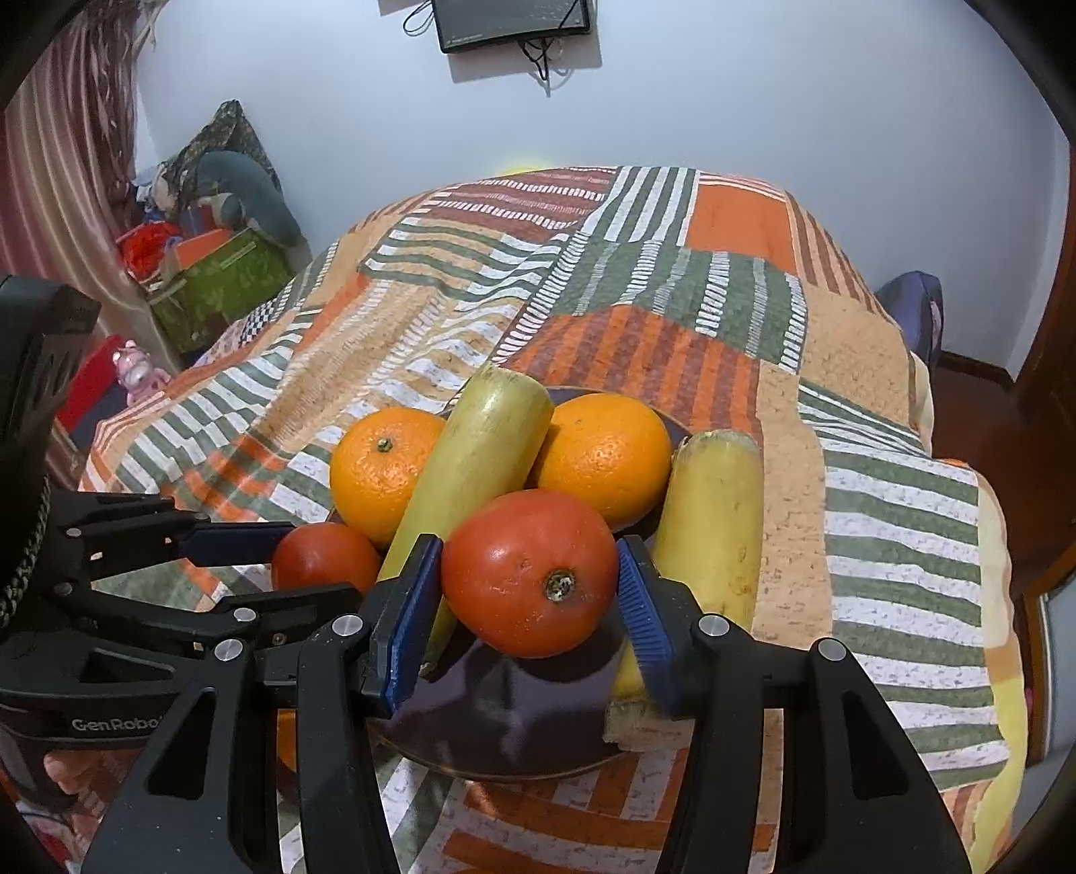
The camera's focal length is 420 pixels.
Operator: If someone wrongly assumed the tomato at (x=528, y=571) and the small orange at (x=378, y=459) were equally far from the camera, would they overestimate or underestimate how big the tomato at (x=528, y=571) is compared with the small orange at (x=378, y=459)?
Robot: overestimate
Operator: Does the tomato at (x=528, y=571) fail to be farther from the camera than the small orange at (x=378, y=459)?
Robot: yes
